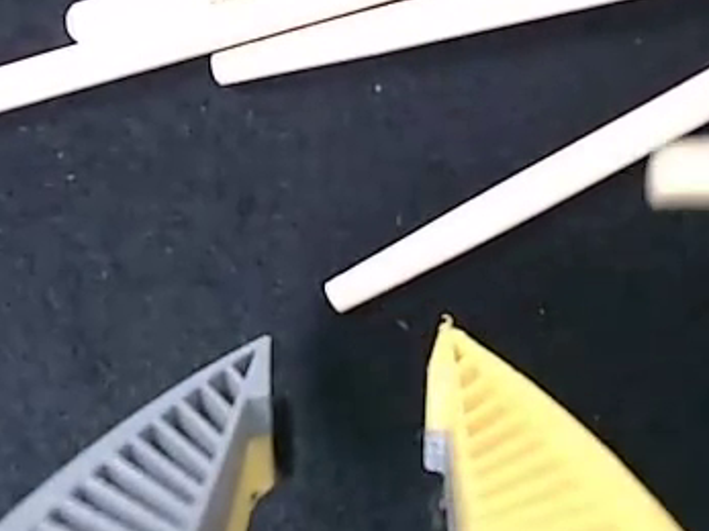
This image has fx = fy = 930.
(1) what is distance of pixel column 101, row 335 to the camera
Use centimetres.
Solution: In camera coordinates, pixel column 101, row 335 has a depth of 13.3 centimetres.
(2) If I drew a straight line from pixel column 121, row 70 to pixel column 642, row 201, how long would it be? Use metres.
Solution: From pixel column 121, row 70 to pixel column 642, row 201 it is 0.072 metres.
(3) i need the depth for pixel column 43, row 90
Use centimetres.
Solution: Pixel column 43, row 90 is at a depth of 12.7 centimetres.
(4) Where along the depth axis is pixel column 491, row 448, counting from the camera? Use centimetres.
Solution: The depth of pixel column 491, row 448 is 10.4 centimetres.
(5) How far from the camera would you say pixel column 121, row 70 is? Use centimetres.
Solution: Pixel column 121, row 70 appears at a camera distance of 12.5 centimetres.
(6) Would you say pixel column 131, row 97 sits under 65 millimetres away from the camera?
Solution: No.
